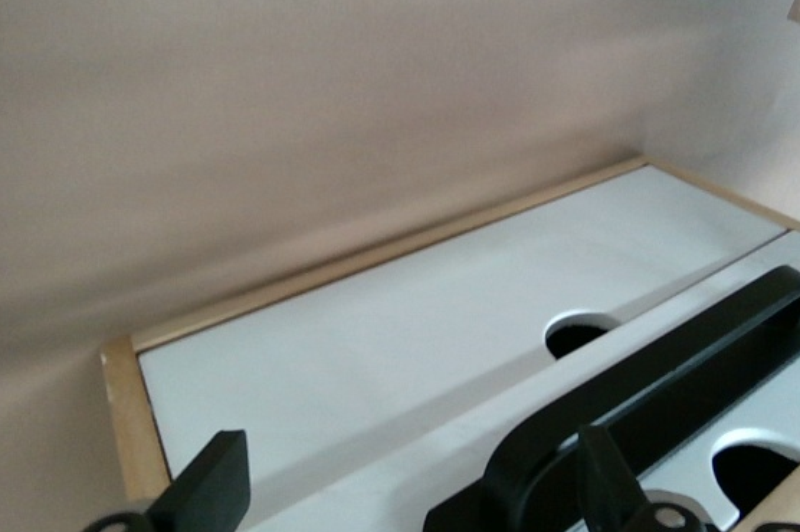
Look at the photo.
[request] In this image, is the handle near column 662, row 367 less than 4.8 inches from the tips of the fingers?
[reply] yes
